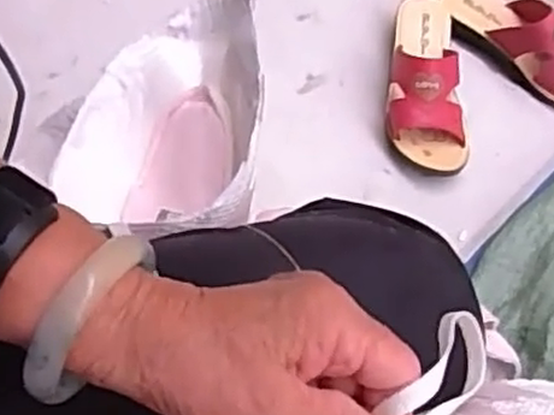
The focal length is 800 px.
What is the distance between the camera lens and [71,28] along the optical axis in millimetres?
997

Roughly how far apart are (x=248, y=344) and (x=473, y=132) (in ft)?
2.313

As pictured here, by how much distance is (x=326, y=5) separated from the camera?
984 mm

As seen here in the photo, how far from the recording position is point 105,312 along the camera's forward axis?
26.5 centimetres

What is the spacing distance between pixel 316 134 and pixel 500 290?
27.1cm

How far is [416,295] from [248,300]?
0.118 m

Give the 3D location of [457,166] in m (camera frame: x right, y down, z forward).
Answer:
(0.198, -0.045, 0.875)

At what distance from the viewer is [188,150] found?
0.537m

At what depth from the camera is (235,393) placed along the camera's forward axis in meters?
0.259

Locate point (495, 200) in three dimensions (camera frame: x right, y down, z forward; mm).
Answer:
(241, -8, 877)

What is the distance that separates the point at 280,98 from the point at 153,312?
0.693m

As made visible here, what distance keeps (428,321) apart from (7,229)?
193 mm

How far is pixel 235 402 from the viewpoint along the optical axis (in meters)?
0.259

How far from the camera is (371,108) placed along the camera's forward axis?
92.0cm

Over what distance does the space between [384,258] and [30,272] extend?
0.572 feet

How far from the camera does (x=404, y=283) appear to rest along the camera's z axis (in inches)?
14.68

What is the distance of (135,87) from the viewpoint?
21.82 inches

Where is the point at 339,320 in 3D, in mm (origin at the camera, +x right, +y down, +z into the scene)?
(21, 39, 275)
